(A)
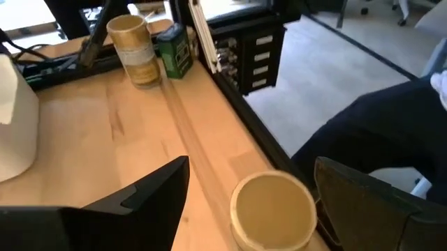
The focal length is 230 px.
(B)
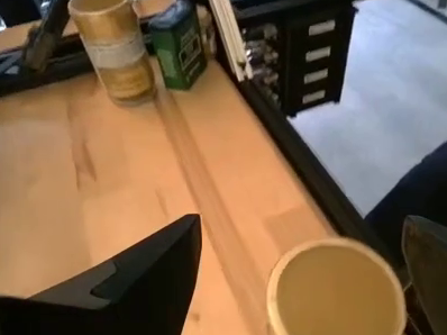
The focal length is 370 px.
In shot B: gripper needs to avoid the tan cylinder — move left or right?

Right.

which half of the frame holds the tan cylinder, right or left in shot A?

Left.

